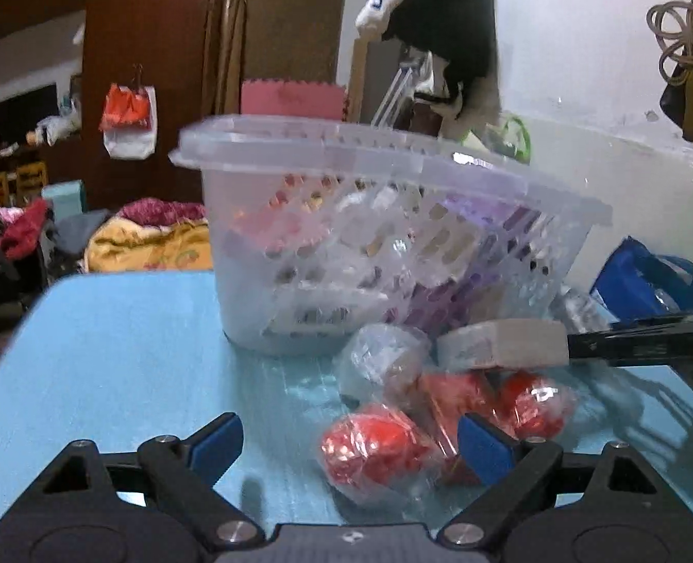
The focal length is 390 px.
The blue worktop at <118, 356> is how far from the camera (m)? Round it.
0.20 m
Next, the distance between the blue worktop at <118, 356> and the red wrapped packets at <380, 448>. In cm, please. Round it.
17 cm
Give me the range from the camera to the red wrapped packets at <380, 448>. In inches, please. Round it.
5 in
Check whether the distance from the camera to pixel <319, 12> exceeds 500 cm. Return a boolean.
false
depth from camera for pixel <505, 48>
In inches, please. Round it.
42 in
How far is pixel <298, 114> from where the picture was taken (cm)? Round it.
253 cm
